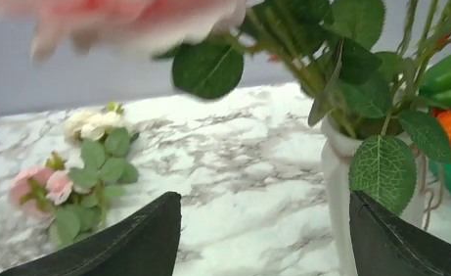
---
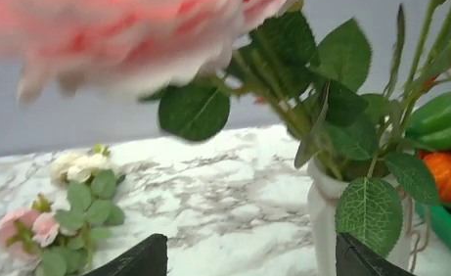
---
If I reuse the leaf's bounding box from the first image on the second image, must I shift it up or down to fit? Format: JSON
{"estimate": "down"}

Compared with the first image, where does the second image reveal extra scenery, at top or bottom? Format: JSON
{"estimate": "top"}

